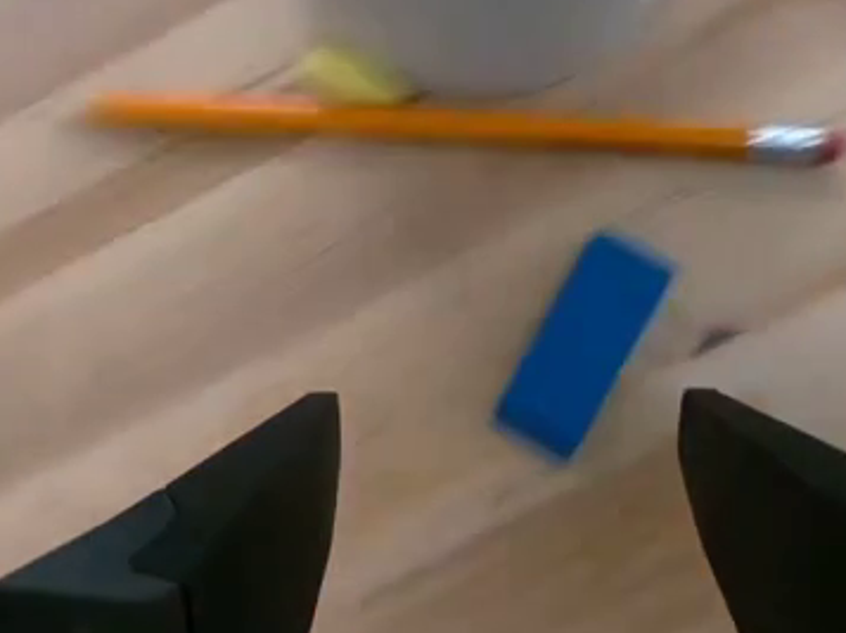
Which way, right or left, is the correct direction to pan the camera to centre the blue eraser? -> right
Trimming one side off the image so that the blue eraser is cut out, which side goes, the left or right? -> right
